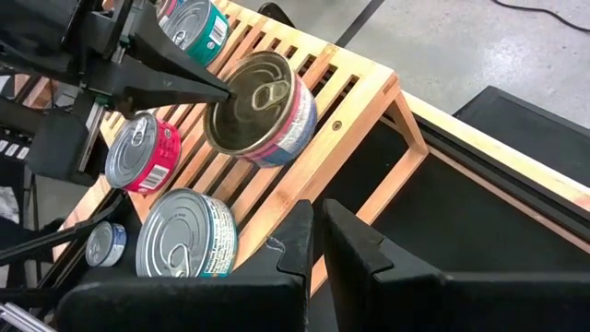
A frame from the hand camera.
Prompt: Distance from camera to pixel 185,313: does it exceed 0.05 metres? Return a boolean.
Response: false

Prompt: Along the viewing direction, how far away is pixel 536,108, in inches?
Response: approximately 24.7 inches

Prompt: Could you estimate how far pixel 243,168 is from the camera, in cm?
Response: approximately 26.2 centimetres

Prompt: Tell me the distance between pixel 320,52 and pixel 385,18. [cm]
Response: approximately 144.7 centimetres

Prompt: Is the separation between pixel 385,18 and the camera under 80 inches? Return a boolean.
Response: true

